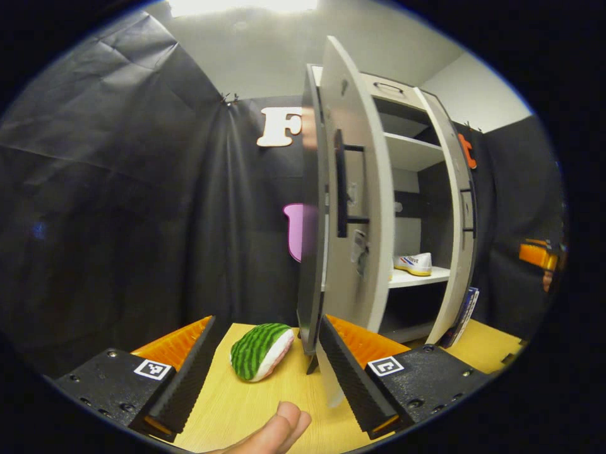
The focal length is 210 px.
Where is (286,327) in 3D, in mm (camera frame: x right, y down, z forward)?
(-41, 374, 584)

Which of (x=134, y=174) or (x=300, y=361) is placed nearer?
(x=134, y=174)

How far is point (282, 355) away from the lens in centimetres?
47.5

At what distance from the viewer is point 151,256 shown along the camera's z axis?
1.341 ft

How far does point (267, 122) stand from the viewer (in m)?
0.911

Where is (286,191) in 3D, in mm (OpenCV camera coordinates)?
(-71, -185, 906)

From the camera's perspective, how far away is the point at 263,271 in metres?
0.894

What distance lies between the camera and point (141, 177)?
358 mm

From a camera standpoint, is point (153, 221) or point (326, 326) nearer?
point (326, 326)

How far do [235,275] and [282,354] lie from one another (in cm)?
50.6

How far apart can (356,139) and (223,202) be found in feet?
2.486

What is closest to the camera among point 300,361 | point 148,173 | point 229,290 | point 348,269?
point 348,269

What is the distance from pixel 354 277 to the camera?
260 mm

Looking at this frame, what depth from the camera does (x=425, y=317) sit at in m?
0.533

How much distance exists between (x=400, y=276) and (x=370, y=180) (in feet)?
1.378

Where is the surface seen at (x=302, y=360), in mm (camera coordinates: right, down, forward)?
(20, 469, 500)

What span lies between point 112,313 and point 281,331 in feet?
1.567

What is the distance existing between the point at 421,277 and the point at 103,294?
76.6cm

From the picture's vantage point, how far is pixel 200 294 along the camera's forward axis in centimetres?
68.2

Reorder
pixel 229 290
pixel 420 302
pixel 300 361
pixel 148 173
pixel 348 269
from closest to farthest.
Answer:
pixel 348 269
pixel 148 173
pixel 300 361
pixel 420 302
pixel 229 290

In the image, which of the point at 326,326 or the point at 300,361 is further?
the point at 300,361

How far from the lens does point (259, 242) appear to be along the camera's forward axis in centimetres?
89.2

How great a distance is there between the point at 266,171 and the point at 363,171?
74.0cm
